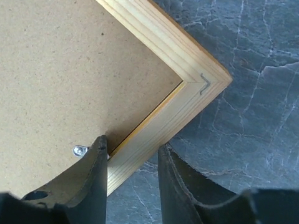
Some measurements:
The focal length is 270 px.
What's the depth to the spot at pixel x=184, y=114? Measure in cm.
14.0
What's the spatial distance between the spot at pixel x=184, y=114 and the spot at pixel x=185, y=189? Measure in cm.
6.6
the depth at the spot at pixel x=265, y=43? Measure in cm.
13.2
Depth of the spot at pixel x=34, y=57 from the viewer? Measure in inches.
5.5
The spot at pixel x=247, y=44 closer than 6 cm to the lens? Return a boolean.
false
